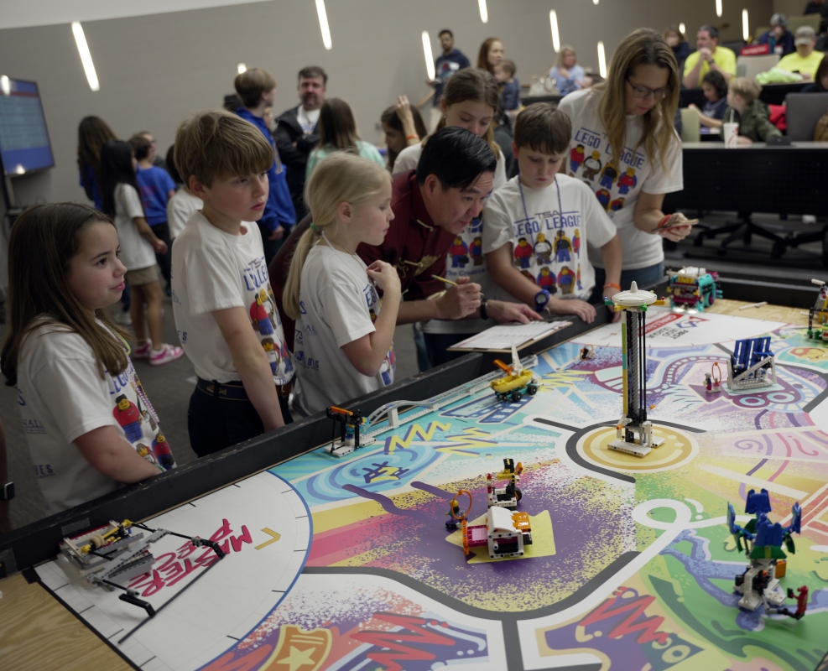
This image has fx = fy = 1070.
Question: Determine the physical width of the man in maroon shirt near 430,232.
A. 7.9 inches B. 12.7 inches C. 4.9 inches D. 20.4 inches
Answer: D

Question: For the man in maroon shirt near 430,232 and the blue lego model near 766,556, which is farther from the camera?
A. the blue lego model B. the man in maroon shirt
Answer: B

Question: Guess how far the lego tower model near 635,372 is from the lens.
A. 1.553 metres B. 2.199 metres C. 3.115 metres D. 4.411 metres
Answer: B

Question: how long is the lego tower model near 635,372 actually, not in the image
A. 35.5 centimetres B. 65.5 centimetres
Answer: A

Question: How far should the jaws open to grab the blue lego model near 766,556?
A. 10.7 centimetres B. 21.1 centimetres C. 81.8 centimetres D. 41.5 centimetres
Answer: A

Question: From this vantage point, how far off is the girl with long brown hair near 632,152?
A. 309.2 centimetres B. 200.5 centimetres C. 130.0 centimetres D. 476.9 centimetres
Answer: A

